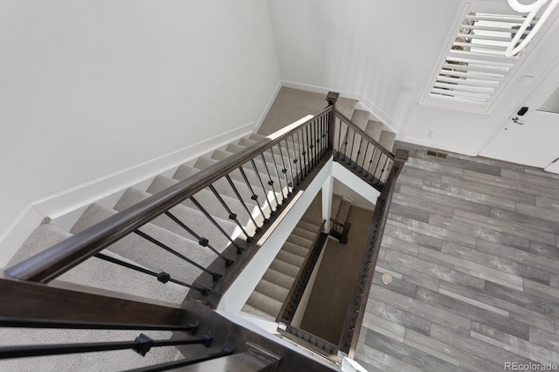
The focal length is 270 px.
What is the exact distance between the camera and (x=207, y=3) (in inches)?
111

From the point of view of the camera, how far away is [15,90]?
1578 mm

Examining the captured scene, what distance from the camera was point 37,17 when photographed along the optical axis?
158 cm

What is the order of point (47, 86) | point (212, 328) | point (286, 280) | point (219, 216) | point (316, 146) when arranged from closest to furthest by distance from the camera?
point (212, 328)
point (47, 86)
point (219, 216)
point (316, 146)
point (286, 280)

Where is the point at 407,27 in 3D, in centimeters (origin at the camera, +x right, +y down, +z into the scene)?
(169, -208, 351)

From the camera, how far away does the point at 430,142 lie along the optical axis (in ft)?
14.7

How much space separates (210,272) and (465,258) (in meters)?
3.31

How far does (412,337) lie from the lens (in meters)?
2.89

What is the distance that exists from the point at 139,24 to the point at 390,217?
11.9 feet

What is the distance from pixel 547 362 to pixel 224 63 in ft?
15.8

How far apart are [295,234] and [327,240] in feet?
3.14

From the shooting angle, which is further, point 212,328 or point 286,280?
point 286,280

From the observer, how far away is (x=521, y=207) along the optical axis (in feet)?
12.2

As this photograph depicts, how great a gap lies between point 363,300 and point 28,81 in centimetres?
288

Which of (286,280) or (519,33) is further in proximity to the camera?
(286,280)

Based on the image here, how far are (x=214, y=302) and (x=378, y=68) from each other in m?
4.02

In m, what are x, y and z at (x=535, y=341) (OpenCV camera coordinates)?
(2.70, 1.64, 2.81)

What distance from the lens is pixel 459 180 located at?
4091 mm

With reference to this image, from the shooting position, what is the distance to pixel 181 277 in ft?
5.38

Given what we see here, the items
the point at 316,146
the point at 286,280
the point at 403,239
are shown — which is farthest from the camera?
the point at 286,280

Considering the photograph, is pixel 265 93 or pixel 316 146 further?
pixel 265 93

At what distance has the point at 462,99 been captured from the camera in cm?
381

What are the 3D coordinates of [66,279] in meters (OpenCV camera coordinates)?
(-1.24, 0.54, 1.55)
